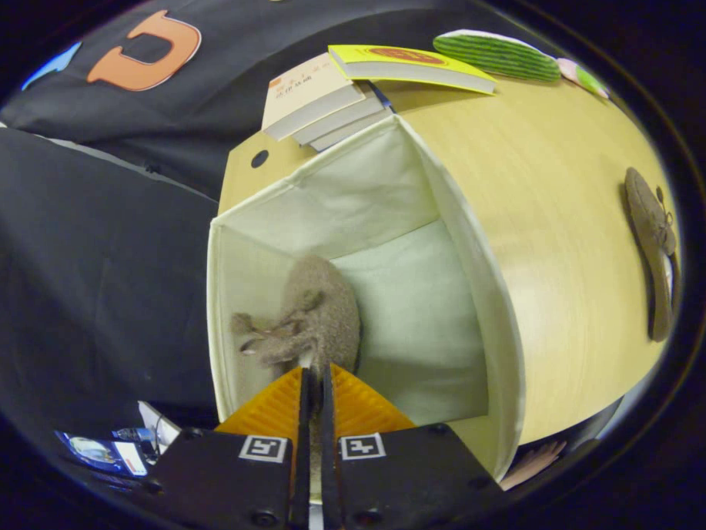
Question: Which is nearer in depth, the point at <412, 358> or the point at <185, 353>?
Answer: The point at <412, 358>.

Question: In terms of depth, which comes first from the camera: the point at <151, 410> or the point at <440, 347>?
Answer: The point at <440, 347>.

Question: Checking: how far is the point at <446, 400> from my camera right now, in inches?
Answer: 8.9 inches.

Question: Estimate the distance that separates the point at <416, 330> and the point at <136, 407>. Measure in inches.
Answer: 36.5 inches.

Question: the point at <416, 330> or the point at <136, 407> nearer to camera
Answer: The point at <416, 330>.

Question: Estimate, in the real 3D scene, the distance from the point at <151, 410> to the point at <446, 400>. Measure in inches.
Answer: 32.7 inches.

